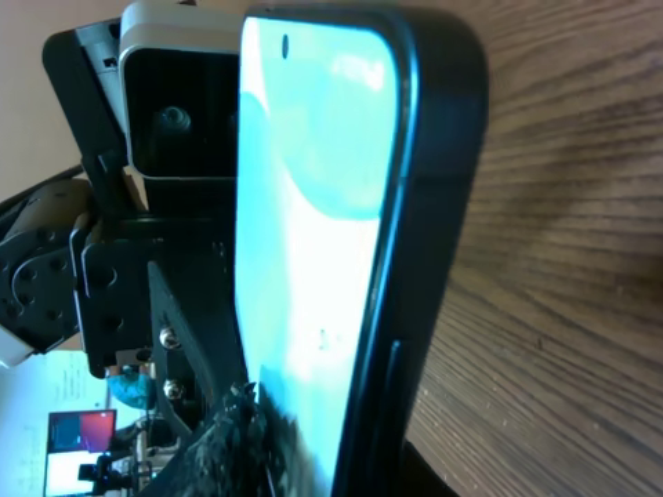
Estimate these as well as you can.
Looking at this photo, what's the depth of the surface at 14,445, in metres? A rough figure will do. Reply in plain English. Maybe 3.00 m.
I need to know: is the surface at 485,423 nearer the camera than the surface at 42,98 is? Yes
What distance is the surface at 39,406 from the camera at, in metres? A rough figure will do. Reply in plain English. It's about 3.00 m away.
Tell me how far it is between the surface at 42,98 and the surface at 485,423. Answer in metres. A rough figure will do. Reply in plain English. The distance is about 0.82 m.
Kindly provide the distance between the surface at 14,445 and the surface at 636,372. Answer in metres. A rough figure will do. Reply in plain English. About 3.89 m.
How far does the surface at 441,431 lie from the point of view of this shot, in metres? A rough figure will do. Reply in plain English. Approximately 0.27 m.
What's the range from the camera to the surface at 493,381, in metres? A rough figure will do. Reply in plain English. Roughly 0.24 m from the viewpoint.
